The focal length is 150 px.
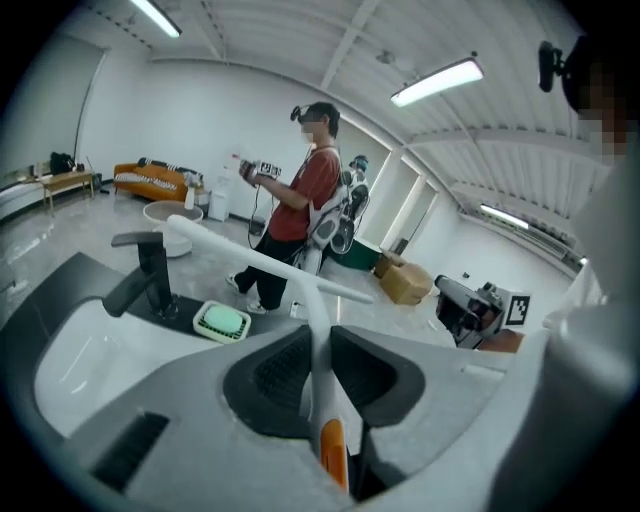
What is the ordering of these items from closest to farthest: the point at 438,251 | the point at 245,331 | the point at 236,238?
the point at 245,331
the point at 236,238
the point at 438,251

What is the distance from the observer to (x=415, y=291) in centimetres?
248.3

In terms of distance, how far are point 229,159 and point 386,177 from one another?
3.152m

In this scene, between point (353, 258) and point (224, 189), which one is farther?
point (353, 258)

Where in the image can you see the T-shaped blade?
(251,255)

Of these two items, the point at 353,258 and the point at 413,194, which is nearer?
the point at 353,258

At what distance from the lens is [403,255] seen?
4224 millimetres

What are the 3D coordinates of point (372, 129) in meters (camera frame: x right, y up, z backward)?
(1.029, 2.501, -2.495)

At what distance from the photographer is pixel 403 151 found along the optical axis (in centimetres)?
279.8

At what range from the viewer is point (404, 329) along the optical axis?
188.9 cm

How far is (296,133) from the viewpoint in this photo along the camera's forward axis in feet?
7.466

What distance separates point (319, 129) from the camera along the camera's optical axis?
2.227 ft

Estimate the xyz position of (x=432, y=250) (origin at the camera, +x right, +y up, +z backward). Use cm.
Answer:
(359.0, 5.0, -427.5)

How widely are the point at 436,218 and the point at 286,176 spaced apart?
422.1cm

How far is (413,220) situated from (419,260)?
1.370 m

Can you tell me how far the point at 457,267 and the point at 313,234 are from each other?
5.592 meters

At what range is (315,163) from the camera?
673 mm

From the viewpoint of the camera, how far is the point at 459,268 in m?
3.972
